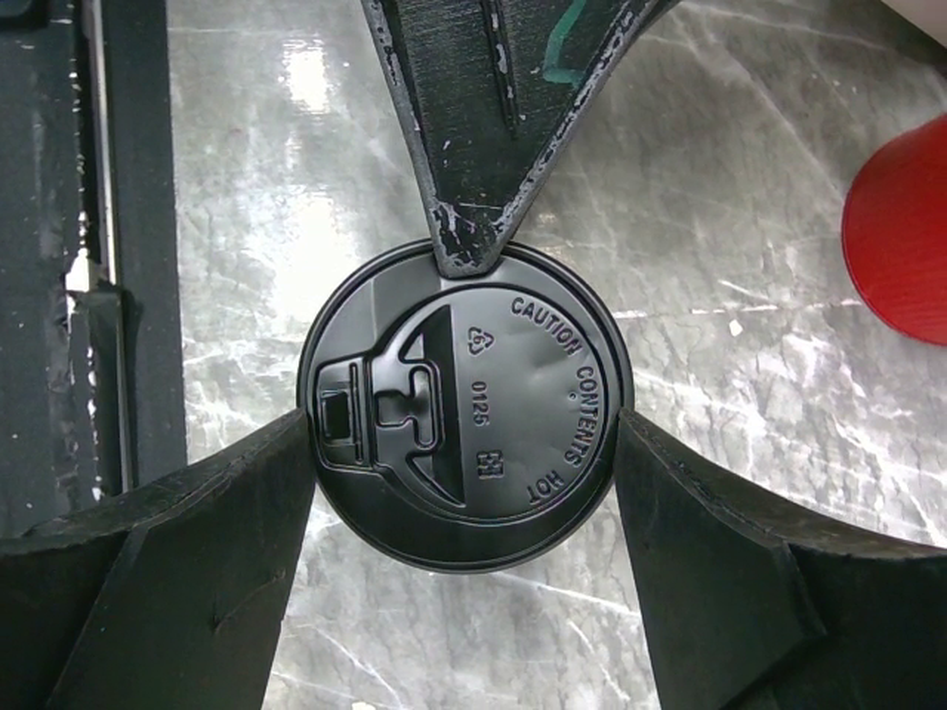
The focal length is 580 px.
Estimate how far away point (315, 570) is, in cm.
10.6
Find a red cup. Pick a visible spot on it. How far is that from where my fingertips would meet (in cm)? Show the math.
Where the fingertips would meet: pixel (463, 423), depth ~ 14.9 cm
Red cup: pixel (895, 206), depth ~ 24.1 cm
Ahead = object depth - fingertip depth = 24.1 - 14.9 = 9.2 cm
Right of the fingertips ~ 17.8 cm
Down from the fingertips ~ -7.9 cm
Distance = sqrt(ahead**2 + right**2 + down**2) = sqrt(9.2**2 + 17.8**2 + (-7.9)**2) = 21.5 cm
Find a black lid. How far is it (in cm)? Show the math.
Location: (462, 400)
Opposite edges: (466, 280), (466, 570)
Apparent size = 570 - 280 = 290 px
Physical size ~ 7.1 cm
Distance from the camera = focal length * physical size / apparent size = 580 * 7.1 / 290 = 14.2 cm
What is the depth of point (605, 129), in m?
0.270
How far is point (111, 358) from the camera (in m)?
0.263
